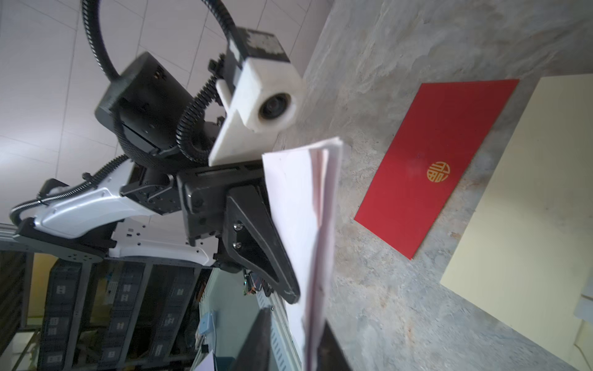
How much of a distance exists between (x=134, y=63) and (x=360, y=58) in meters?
0.45

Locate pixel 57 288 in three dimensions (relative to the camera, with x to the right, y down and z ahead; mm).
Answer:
(-1935, 698, 1751)

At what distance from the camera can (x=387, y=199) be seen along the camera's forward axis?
31.9 cm

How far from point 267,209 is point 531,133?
0.906 feet

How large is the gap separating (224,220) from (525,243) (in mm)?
276

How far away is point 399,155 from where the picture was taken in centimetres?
32.0

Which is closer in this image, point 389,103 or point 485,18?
point 485,18

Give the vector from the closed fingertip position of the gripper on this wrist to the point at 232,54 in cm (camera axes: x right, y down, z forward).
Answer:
(-2.8, -12.3, 1.7)

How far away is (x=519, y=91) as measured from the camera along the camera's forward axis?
22.4 cm

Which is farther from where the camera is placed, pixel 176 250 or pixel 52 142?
pixel 52 142

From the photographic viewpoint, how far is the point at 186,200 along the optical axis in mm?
148

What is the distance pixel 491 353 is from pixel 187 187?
303mm

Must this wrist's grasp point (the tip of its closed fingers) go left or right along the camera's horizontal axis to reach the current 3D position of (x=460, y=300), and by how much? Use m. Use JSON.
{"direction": "right", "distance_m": 0.189}

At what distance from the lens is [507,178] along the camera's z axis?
21.4cm

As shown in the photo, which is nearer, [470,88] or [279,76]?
[279,76]

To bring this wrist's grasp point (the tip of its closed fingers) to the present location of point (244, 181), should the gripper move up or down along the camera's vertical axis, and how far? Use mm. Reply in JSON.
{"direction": "up", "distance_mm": 63}

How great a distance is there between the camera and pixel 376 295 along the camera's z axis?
11.88 inches

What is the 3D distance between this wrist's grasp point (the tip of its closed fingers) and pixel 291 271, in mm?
36

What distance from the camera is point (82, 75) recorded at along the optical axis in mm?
538

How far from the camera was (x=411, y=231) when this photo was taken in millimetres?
278

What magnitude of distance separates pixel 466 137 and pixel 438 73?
0.11 m

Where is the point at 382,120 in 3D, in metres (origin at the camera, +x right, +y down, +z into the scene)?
(0.170, -0.130, 0.365)

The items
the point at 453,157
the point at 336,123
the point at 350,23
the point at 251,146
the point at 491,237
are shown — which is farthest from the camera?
the point at 350,23

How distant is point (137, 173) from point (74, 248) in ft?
0.68

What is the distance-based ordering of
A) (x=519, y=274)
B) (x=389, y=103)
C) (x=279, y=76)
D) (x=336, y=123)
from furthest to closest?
1. (x=336, y=123)
2. (x=389, y=103)
3. (x=519, y=274)
4. (x=279, y=76)

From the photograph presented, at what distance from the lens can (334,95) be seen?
0.50 m

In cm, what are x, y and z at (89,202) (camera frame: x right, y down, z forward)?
(-24.2, 0.3, 25.6)
